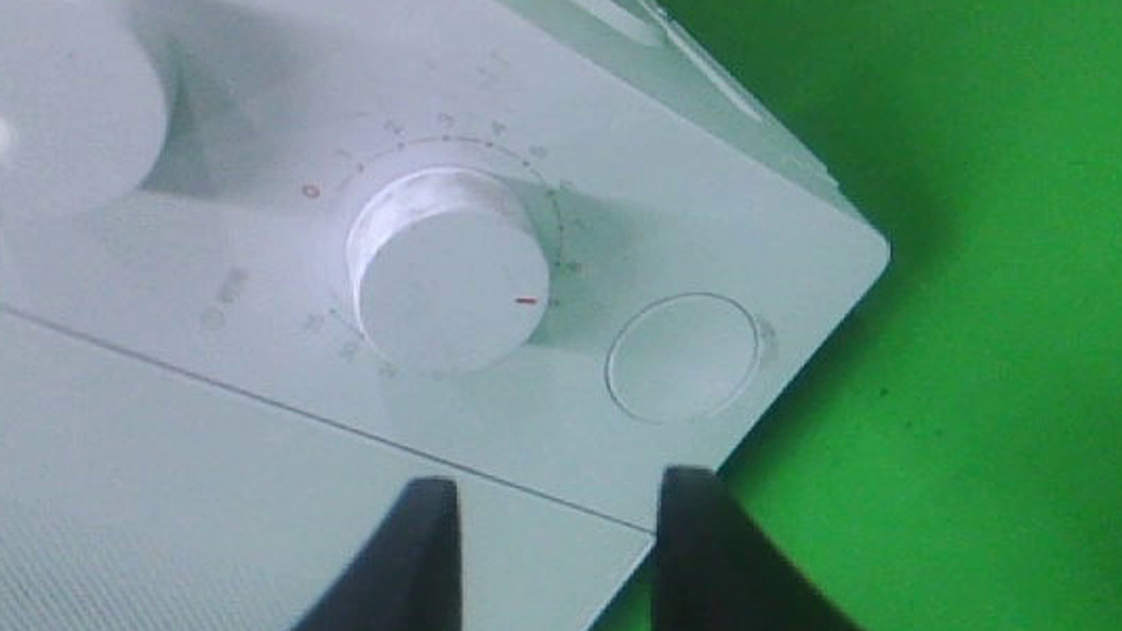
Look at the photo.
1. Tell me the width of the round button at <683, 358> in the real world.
3.4 centimetres.
